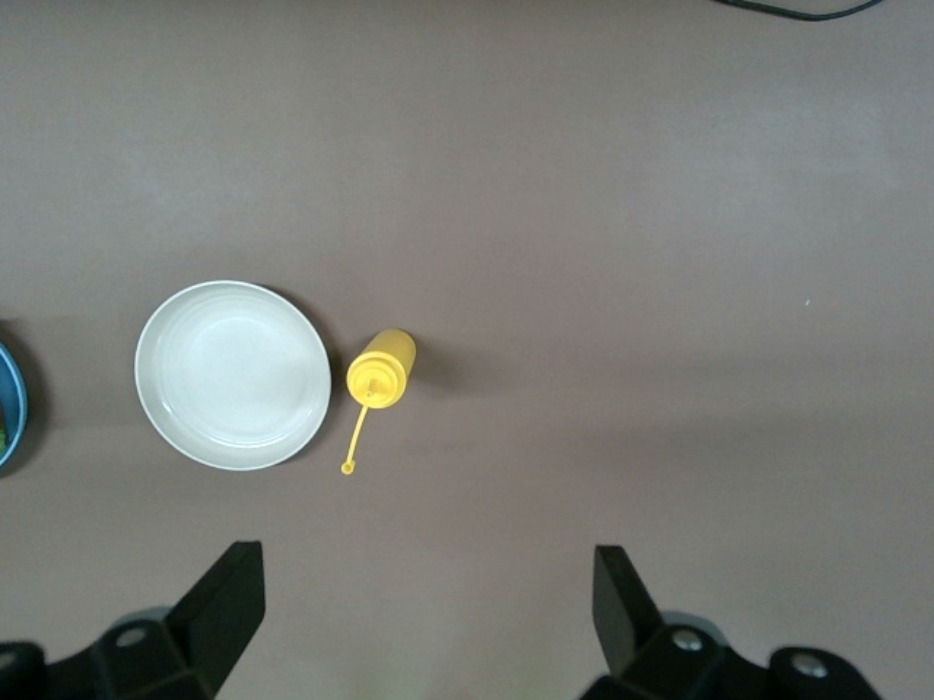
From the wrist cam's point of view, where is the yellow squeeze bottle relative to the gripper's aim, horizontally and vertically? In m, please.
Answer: left by 0.060 m, then up by 0.009 m
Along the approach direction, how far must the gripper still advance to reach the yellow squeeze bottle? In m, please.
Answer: about 0.282 m
